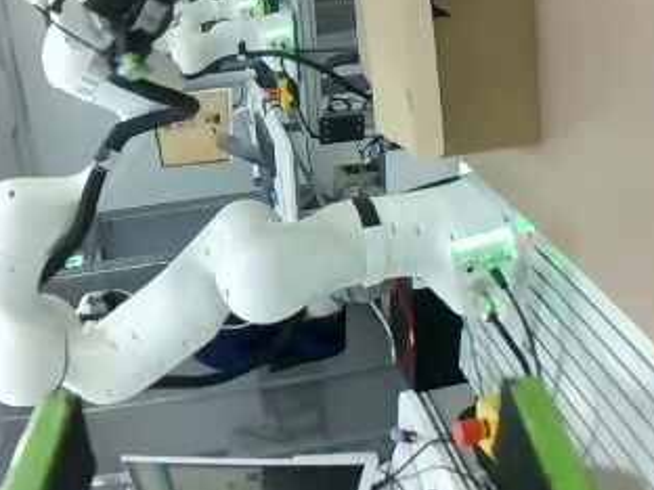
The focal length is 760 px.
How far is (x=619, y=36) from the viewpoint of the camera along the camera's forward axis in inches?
17.32

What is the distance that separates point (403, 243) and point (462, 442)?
0.949ft

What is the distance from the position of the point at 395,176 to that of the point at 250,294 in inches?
69.21

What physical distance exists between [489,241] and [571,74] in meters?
0.444

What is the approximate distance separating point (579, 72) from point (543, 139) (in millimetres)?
87

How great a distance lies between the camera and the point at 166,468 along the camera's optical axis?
1024 millimetres

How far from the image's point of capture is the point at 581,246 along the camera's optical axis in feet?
1.777

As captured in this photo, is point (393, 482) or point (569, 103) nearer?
point (569, 103)

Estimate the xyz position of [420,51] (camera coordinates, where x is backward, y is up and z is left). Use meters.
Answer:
(-0.585, 0.153, -0.076)

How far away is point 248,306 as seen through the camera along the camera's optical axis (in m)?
0.883

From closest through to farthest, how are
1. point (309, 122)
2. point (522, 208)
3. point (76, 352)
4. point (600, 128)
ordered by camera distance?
point (600, 128) < point (522, 208) < point (76, 352) < point (309, 122)

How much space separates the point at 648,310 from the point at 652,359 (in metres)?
0.269

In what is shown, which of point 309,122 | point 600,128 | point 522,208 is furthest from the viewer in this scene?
point 309,122

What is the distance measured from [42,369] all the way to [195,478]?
0.988 feet

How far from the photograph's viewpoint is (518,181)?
0.633 m

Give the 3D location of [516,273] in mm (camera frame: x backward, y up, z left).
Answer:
(-946, -37, -243)

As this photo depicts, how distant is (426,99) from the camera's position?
601 millimetres

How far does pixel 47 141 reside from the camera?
550.8 centimetres

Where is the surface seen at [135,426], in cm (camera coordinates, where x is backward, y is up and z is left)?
(-399.6, -101.3, 104.4)

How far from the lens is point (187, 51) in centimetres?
233.3

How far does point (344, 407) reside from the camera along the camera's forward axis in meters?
4.077

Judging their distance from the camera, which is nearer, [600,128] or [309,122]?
[600,128]
